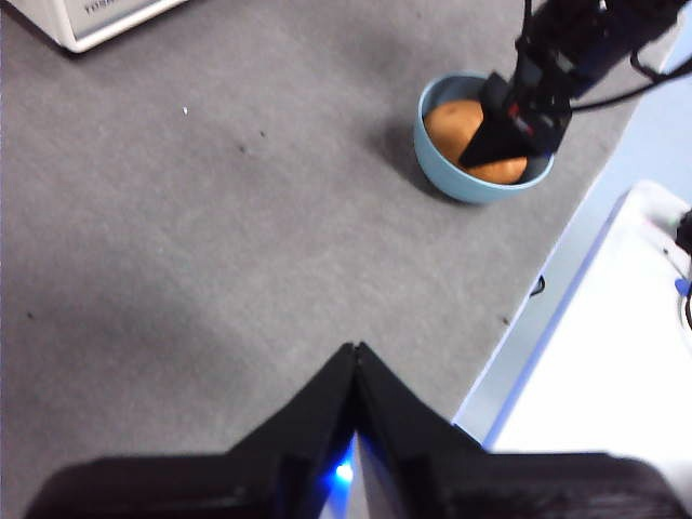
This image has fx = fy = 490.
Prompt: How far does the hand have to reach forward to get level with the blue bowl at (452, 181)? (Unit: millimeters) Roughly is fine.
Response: Along the gripper's pointing direction, the blue bowl at (452, 181) lies ahead of the fingertips by 281 mm.

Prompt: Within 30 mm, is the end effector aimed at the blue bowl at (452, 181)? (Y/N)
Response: N

